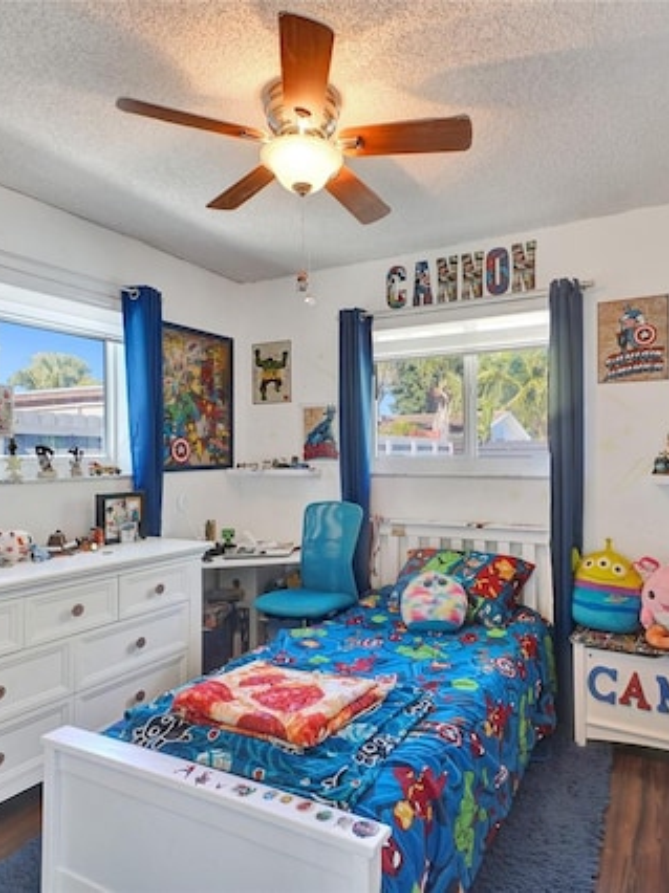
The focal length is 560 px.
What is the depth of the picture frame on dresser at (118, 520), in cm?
289.3
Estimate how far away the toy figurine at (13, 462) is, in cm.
260.2
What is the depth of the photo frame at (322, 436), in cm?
360.0
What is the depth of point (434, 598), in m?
2.604
